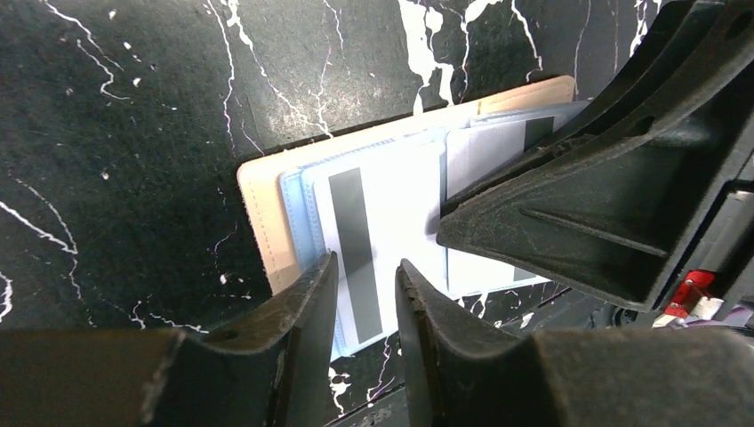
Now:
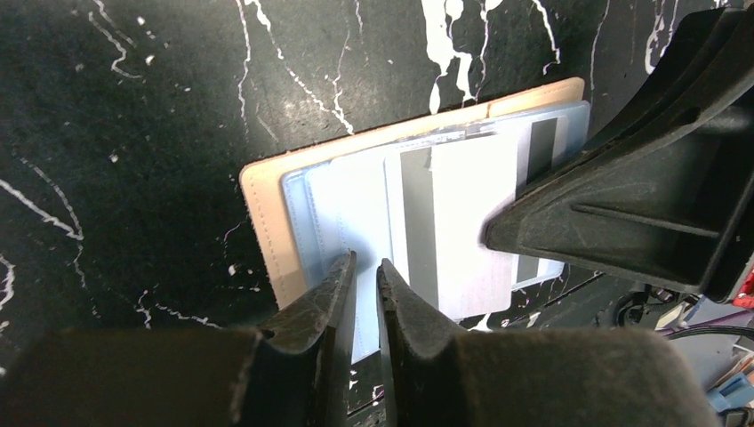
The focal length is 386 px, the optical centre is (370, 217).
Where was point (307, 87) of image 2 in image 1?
[290, 102]
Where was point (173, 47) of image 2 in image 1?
[159, 69]
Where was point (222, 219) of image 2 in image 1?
[212, 230]
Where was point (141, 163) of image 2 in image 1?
[132, 179]
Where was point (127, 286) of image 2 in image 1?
[121, 297]
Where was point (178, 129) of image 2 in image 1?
[166, 146]
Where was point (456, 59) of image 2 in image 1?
[438, 69]
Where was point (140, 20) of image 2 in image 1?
[127, 45]
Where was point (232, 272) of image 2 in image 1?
[223, 281]
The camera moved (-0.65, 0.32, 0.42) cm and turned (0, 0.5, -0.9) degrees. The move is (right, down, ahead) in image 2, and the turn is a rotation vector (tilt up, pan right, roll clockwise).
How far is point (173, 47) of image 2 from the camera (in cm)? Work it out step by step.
In image 1: (159, 69)
Lens distortion: small
With the camera's turn undone = (159, 69) rotated by (0, -0.5, 0.9) degrees = (157, 65)
Shift in y = 65 - 47 = 18 px
Pixels from centre = 65 - 217 = -152 px
Depth = (focal length * move down - pixels from centre * move ahead) / shift = (386 * 0.32 - (-152) * 0.42) / 18 = (123.52 - (-63.84)) / 18 = 187.36 / 18 = 10.4 cm
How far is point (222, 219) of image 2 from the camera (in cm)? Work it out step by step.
In image 1: (212, 230)
Lens distortion: small
With the camera's turn undone = (212, 230) rotated by (0, -0.5, 0.9) degrees = (208, 228)
Shift in x = 208 - 222 = -14 px
Pixels from centre = 208 - 370 = -162 px
Depth = (focal length * move right - pixels from centre * move ahead) / shift = (386 * (-0.65) - (-162) * 0.42) / (-14) = (-250.9 - (-68.04)) / (-14) = -182.86 / (-14) = 13.1 cm
